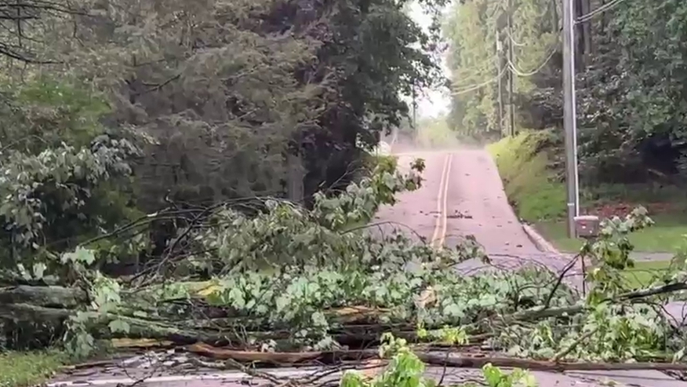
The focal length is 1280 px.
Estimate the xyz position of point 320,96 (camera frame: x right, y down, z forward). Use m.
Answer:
(-0.58, -2.44, 32.34)

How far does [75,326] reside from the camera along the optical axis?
13.5 metres

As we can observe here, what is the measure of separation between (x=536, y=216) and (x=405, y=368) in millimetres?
33901

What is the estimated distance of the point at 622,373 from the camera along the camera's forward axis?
43.3 feet

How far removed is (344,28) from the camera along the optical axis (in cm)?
3624

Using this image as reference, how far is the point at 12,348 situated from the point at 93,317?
106 cm

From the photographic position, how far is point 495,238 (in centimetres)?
3705

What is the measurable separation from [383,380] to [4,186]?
6.53 metres

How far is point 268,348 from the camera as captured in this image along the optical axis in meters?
13.4

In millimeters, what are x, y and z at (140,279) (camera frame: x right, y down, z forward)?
(-2363, 1006, 15084)

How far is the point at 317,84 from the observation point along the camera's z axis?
31.1 metres

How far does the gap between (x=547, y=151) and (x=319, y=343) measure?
40.2 m

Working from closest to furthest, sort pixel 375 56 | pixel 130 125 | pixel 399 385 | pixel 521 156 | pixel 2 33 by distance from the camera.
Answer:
pixel 399 385, pixel 2 33, pixel 130 125, pixel 375 56, pixel 521 156

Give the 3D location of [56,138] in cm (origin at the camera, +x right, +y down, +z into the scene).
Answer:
(-393, -76, 1774)

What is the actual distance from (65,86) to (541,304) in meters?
8.09

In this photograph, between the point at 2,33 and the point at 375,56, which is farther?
the point at 375,56

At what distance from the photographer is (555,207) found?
145 feet

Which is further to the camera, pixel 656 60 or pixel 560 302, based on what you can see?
pixel 656 60

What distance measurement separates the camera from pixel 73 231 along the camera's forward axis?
1756 cm

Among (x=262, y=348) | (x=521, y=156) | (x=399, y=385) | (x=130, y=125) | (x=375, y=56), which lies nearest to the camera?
(x=399, y=385)

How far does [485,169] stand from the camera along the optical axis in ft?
198

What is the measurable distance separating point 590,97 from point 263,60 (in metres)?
22.7
